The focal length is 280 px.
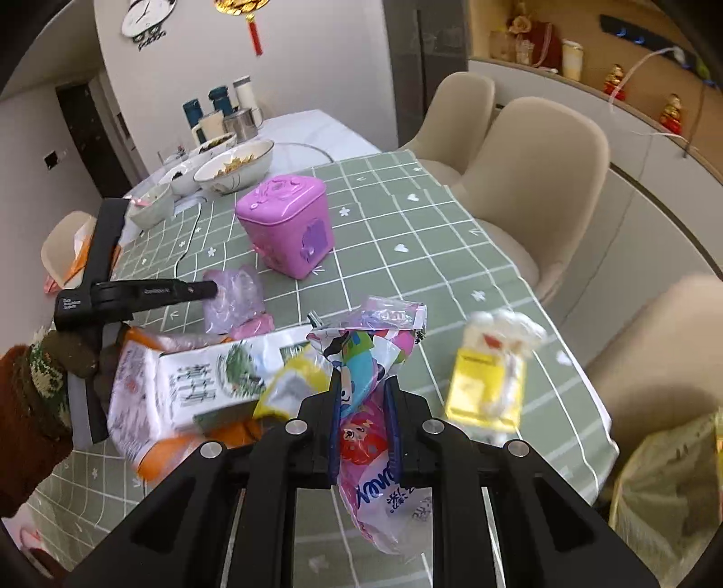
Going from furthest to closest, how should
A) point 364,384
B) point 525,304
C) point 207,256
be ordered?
1. point 207,256
2. point 525,304
3. point 364,384

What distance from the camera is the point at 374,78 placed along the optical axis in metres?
1.452

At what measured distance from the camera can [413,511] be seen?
74 millimetres

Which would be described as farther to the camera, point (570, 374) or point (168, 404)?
point (570, 374)

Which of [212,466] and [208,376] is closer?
[212,466]

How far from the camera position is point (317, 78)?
4.493 feet

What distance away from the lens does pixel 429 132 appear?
1059 mm

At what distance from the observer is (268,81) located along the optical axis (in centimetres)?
128.3

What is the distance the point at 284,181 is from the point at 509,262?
10.43 inches

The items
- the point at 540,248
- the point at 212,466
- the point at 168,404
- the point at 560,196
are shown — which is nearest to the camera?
the point at 212,466

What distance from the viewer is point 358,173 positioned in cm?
44.8

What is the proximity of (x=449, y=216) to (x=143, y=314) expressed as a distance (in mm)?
452

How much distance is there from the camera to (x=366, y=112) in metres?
1.646

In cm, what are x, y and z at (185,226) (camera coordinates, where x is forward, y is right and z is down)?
(42.9, -32.8, -14.3)

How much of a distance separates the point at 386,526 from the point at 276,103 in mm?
2021

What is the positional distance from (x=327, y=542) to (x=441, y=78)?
5.429ft

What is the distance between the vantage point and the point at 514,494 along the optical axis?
0.157ft

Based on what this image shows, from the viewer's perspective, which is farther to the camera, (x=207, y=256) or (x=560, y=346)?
(x=207, y=256)

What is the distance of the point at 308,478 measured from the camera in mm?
61

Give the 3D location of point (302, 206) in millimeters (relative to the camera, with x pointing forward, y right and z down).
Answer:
(247, -56, -92)

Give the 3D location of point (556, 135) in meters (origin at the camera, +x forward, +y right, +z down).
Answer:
(0.497, 0.503, -0.437)

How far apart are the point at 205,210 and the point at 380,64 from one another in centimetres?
176.4

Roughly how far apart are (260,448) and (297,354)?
0.454 feet
